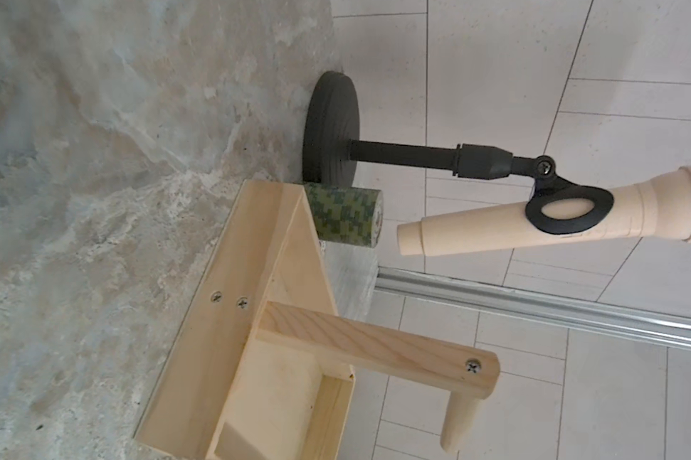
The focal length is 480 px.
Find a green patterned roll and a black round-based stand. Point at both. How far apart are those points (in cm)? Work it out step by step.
Green patterned roll: pixel (348, 210), depth: about 32.8 cm
Black round-based stand: pixel (334, 109), depth: about 36.4 cm
Difference in the image plane: about 7.7 cm
Depth difference = 36.4 - 32.8 = 3.6 cm
Total distance = sqrt(difference in the image plane^2 + depth difference^2) = sqrt(7.7^2 + 3.6^2) = 8.5 cm
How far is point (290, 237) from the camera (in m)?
0.277
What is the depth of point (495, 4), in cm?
37.9
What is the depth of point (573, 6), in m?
0.363
